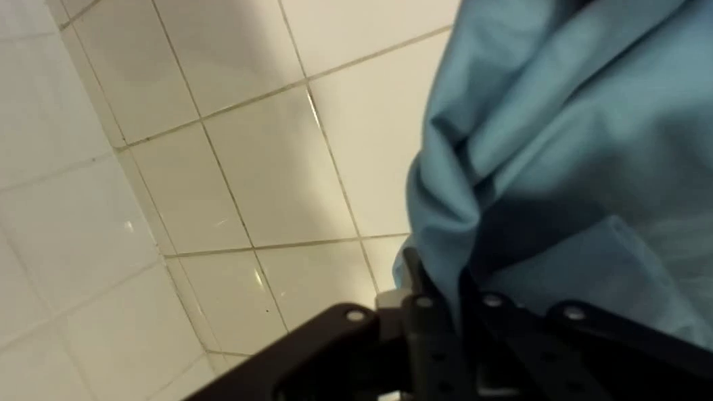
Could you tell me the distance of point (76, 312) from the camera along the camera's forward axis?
42.0 centimetres

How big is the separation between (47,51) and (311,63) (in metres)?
0.27

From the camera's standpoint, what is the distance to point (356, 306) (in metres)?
0.12

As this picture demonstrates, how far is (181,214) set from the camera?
17.51 inches

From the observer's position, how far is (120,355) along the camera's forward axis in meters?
0.45

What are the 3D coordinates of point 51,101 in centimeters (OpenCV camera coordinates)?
(-26.4, -8.6, 42.8)

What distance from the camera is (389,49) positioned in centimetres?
28.1

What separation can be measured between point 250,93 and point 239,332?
237mm

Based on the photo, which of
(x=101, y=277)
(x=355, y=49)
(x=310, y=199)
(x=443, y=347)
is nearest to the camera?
(x=443, y=347)

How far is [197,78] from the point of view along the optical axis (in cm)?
37.0

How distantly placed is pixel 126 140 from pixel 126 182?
4.4 centimetres

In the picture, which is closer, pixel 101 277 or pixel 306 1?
pixel 306 1

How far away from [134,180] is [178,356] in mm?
182

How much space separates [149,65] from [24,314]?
22.4 cm

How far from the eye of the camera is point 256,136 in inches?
14.17

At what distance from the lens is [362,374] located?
4.76 inches

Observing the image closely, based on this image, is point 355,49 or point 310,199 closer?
point 355,49

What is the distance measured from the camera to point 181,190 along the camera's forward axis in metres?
0.43

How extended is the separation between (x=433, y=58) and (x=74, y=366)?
38.4 centimetres

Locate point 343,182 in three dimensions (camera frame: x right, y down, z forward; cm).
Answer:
(-0.9, -1.2, 33.3)

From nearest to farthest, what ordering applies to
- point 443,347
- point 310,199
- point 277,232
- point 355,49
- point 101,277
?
point 443,347, point 355,49, point 310,199, point 277,232, point 101,277

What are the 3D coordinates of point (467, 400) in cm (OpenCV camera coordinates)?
(1.9, 3.4, 8.4)

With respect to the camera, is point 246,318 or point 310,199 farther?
point 246,318
